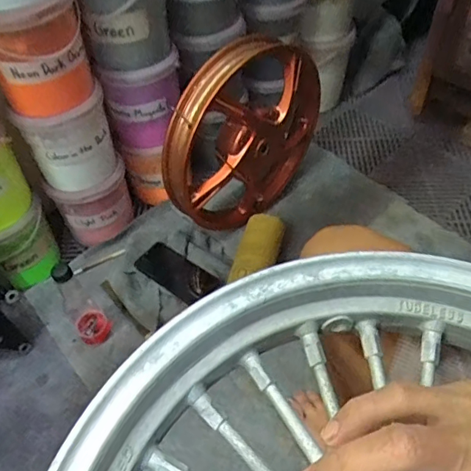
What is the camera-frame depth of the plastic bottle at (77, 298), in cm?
83.8
